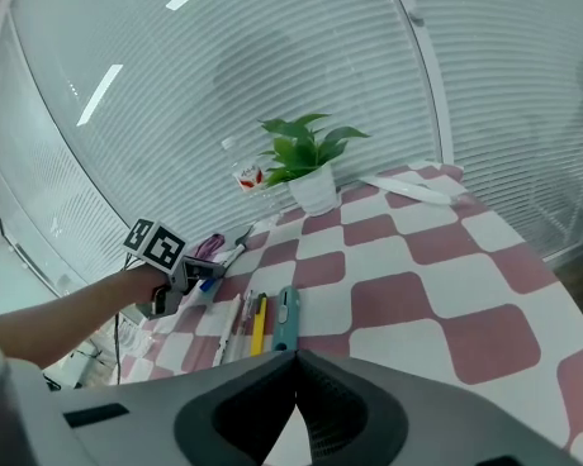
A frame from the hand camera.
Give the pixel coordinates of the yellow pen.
(256,324)
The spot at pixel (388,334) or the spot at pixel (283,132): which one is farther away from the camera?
the spot at pixel (283,132)
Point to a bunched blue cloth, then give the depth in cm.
no bunched blue cloth in view
